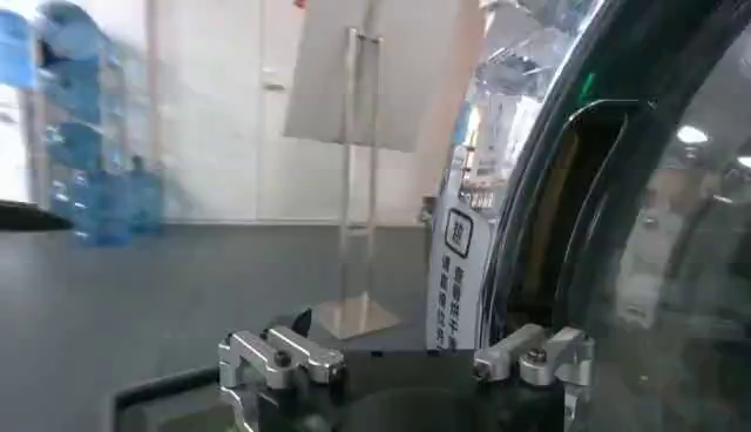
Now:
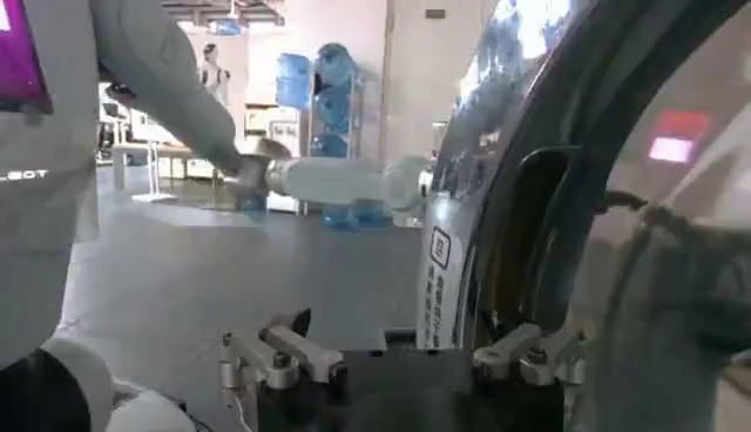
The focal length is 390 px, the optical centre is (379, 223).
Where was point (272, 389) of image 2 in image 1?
on the gripper
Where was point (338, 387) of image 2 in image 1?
on the gripper
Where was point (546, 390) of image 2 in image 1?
on the gripper
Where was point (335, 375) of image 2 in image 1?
on the gripper
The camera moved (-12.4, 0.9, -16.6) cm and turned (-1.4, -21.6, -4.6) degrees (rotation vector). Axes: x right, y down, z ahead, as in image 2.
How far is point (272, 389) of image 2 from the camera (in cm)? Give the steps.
Match in image 1: it moves with the camera, so can't triangulate
Depth ≈ 12.9 cm
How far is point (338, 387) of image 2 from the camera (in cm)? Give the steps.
Match in image 1: it moves with the camera, so can't triangulate
Depth ≈ 13.3 cm
